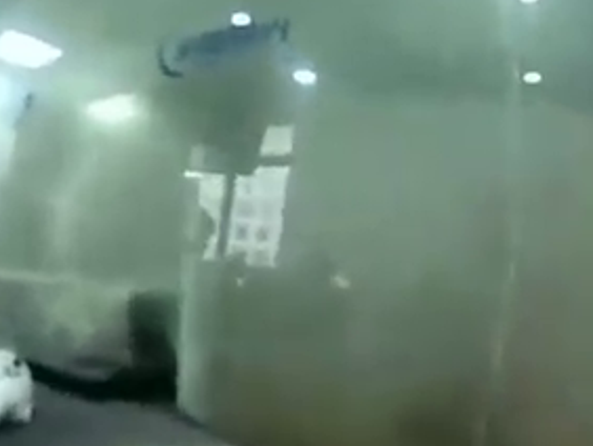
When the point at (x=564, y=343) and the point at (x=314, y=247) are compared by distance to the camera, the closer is the point at (x=564, y=343).
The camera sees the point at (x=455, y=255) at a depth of 426 millimeters.
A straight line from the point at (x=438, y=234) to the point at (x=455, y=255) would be 27 millimeters long.
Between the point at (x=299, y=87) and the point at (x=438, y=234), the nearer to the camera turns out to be the point at (x=438, y=234).
